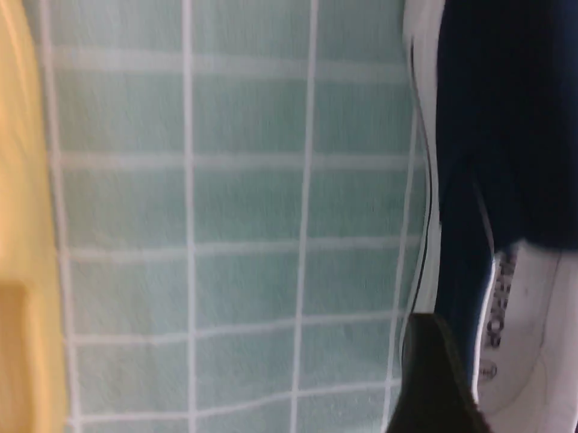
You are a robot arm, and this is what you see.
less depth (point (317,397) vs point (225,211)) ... point (225,211)
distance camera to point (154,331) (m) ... 0.23
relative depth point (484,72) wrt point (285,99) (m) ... -0.05
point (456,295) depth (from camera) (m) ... 0.19
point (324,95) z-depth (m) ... 0.22
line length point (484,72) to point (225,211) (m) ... 0.11
